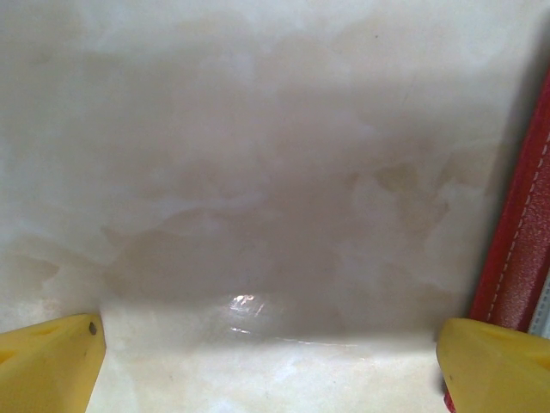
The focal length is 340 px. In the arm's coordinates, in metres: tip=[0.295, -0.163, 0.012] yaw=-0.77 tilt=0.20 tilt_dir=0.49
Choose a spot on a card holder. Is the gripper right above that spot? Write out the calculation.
Card holder: pixel (521, 242)
Where the gripper would land: (271, 330)
Gap right in the picture ≈ 0.061 m
Gap up in the picture ≈ 0.028 m
Picture right, in the arm's axes = (cos(yaw), sin(yaw)) = (cos(-0.77), sin(-0.77)) = (0.718, -0.696)
Picture up, in the arm's axes = (-sin(yaw), cos(yaw)) = (0.696, 0.718)
Move = gap right × picture right + gap up × picture up = 0.061 × (0.718, -0.696) + 0.028 × (0.696, 0.718) = (0.063, -0.022) m
Target = tip + move = (0.295, -0.163) + (0.063, -0.022) = (0.358, -0.185) m
Length of the move = √(0.063² + (-0.022)²) = 0.067 m
Lined up (within 0.02 m)? 0.067 ≥ 0.02, so no
